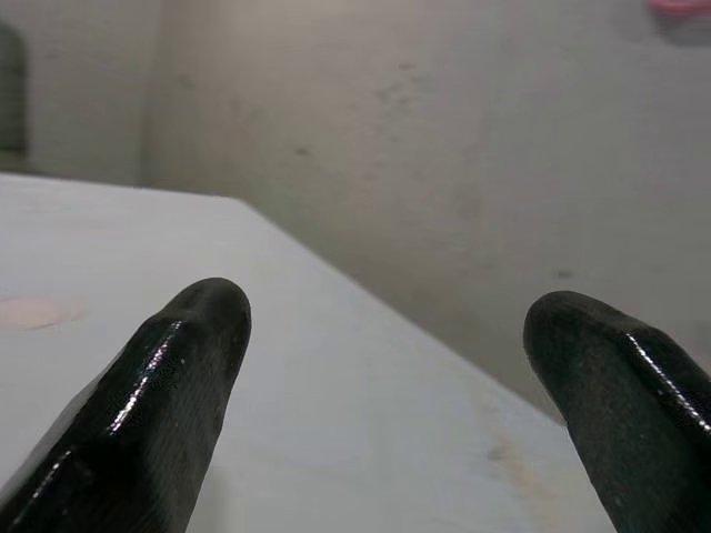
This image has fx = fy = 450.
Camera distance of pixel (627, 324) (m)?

I'd estimate 0.076 meters.

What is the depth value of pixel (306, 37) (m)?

About 0.924 meters.

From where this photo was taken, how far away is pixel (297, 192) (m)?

About 0.951 meters from the camera.

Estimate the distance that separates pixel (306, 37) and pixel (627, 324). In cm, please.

~98.6 centimeters

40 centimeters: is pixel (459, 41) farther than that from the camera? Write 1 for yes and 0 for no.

1

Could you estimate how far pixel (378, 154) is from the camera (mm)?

Pixel (378, 154) sits about 815 millimeters away.

